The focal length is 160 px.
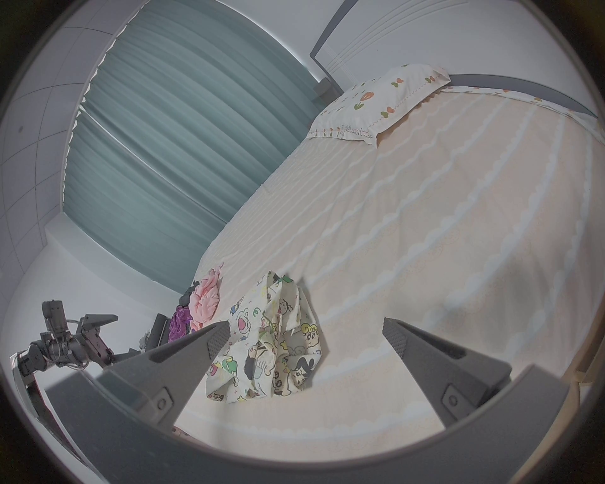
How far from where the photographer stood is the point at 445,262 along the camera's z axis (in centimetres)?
14.8

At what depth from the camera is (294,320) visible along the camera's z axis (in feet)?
0.79

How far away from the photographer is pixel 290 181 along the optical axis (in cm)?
72.8

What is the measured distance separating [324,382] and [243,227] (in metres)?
0.85

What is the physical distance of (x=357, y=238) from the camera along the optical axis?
10.51 inches

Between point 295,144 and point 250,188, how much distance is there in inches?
24.22

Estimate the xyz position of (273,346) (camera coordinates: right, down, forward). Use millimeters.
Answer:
(-39, 144, 202)

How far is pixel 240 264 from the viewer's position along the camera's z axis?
58.9cm

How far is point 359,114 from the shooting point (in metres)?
0.38

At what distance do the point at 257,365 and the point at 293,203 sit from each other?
0.46m

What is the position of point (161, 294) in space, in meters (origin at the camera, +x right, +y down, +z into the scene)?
(-2.167, 0.807, 1.965)

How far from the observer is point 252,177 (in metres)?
1.50

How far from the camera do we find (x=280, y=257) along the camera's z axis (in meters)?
0.40

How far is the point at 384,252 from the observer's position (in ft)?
0.71

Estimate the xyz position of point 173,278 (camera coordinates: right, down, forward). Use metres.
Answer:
(-1.947, 0.549, 2.042)

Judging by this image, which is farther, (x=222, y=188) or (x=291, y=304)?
(x=222, y=188)

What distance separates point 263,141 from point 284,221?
3.996 ft

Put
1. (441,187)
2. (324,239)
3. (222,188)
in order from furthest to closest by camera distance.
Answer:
1. (222,188)
2. (324,239)
3. (441,187)

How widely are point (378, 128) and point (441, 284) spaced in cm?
39.9

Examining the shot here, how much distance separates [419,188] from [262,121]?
150.1 cm

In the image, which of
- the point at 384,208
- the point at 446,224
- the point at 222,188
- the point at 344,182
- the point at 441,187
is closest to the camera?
the point at 446,224

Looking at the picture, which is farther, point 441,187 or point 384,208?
point 384,208

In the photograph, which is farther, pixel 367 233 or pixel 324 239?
pixel 324 239
